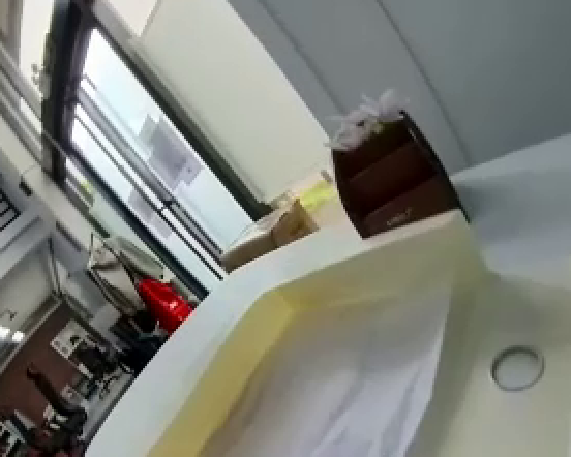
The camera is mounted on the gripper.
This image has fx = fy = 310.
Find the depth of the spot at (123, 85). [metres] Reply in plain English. The image puts the spot at (123, 85) at a depth of 2.08 m.
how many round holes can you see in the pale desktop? there's one round hole.
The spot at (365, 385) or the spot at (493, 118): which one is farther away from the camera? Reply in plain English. Between the spot at (365, 385) and the spot at (493, 118), the greater distance from the camera belongs to the spot at (493, 118).
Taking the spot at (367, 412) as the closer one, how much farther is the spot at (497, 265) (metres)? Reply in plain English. Taking the spot at (367, 412) as the reference, the spot at (497, 265) is farther away by 0.03 m.
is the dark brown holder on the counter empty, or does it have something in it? has something in it
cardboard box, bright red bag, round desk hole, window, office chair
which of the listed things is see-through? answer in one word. window
